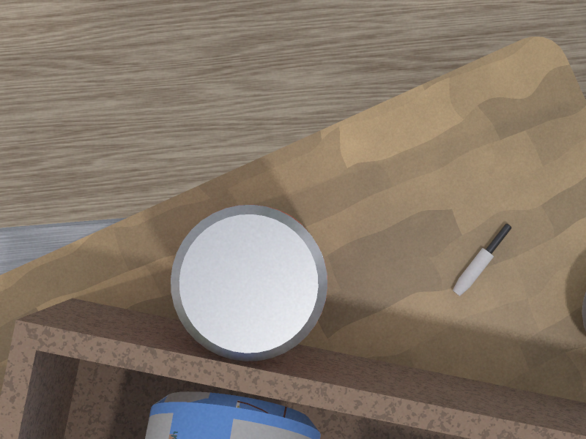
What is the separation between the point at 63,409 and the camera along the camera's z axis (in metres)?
0.565

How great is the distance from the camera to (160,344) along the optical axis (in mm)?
483

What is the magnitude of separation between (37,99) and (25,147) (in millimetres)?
56

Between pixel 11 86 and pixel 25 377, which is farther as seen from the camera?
pixel 11 86

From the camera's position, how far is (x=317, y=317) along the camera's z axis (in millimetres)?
469

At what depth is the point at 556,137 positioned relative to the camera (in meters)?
0.587

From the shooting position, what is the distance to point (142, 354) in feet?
1.535

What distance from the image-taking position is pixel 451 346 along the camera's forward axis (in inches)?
23.15

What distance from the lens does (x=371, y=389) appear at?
47.6 cm

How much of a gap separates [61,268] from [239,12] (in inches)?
28.52

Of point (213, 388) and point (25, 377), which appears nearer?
point (25, 377)

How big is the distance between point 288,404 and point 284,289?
13.7 cm

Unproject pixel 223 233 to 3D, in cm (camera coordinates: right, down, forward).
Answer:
(-2.9, 0.6, 46.6)

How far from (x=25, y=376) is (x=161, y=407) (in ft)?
0.196

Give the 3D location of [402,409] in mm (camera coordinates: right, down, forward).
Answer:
(46, 80, 468)

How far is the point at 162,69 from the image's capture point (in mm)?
1262
